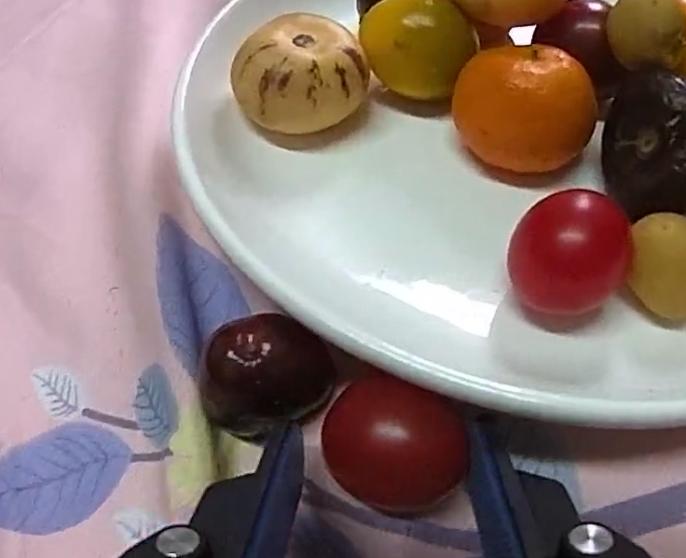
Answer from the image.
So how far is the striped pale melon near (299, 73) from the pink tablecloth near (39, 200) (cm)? 11.5 centimeters
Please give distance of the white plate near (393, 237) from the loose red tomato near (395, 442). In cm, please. 6.9 centimeters
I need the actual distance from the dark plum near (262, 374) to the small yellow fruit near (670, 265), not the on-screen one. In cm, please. 10.2 centimeters
